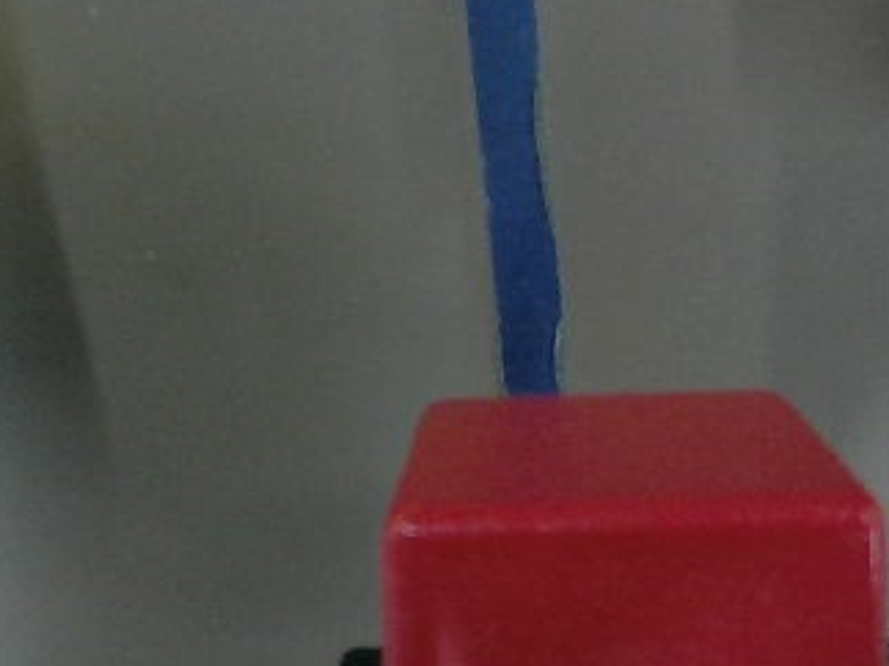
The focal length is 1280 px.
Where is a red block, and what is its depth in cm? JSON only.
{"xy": [637, 582], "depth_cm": 12.3}
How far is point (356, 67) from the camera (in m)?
0.185
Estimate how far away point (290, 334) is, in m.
0.194
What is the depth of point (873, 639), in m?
0.125
